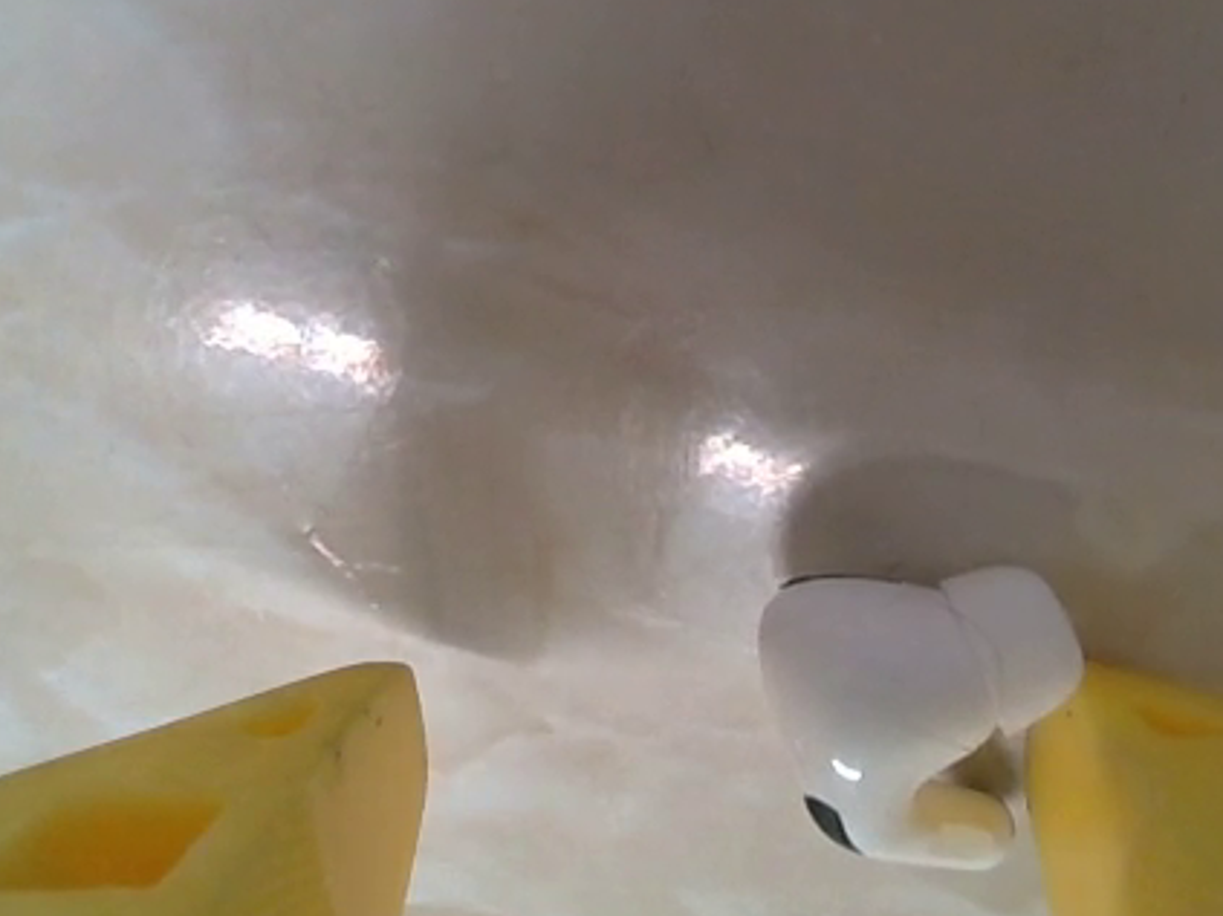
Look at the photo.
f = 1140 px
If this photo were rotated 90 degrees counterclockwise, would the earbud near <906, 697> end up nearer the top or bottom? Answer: Top
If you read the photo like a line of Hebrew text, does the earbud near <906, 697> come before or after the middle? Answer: Before
